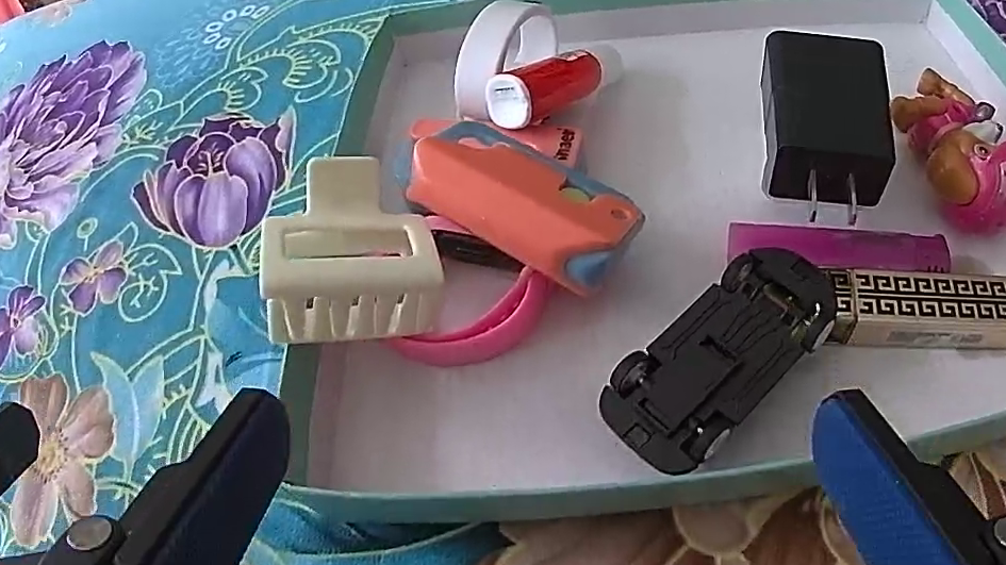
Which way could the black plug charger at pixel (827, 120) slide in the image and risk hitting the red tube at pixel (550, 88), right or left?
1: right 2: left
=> 2
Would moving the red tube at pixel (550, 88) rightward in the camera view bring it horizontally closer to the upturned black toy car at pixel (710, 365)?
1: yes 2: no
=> 1
